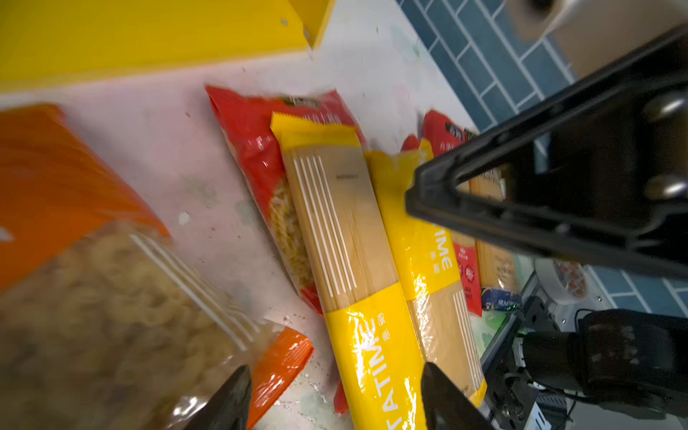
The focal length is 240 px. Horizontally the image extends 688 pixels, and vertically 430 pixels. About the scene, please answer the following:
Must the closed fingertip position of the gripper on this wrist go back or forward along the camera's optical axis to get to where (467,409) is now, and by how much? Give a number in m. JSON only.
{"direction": "back", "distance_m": 0.025}

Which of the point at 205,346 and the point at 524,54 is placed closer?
the point at 205,346

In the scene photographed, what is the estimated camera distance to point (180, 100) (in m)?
0.248

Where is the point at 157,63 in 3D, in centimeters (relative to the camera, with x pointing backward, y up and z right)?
(-24.0, 16.0, -17.6)

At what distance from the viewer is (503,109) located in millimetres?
500

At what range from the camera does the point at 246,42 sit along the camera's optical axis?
29.3 centimetres

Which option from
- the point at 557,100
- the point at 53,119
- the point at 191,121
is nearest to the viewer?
the point at 557,100

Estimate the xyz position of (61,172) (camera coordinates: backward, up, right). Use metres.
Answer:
(-0.143, 0.035, -0.162)

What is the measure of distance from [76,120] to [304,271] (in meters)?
0.228

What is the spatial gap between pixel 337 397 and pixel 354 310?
0.285 feet

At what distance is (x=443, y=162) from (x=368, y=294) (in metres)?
0.124

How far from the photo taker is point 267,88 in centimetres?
29.8

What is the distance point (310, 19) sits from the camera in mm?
331

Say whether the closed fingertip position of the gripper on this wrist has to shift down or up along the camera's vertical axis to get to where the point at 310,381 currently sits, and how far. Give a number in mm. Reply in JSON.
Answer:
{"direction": "down", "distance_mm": 74}

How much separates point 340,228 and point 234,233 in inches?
4.13

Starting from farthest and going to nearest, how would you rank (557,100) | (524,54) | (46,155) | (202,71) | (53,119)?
(524,54)
(202,71)
(53,119)
(46,155)
(557,100)

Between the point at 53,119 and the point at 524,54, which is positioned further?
the point at 524,54

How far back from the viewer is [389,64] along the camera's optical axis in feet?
1.401

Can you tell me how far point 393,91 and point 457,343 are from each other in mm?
369

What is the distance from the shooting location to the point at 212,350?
0.446 feet

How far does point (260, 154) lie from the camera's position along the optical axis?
21.4cm

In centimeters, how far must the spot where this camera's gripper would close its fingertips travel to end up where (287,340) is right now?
7.2

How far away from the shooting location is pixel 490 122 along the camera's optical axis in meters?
0.526

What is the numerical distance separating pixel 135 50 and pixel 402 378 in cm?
37.3

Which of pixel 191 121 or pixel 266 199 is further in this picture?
pixel 191 121

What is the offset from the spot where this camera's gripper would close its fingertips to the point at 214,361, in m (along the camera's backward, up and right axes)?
(-0.042, -0.015, -0.067)

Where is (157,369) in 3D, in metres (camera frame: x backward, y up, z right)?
(-0.122, -0.064, -0.090)
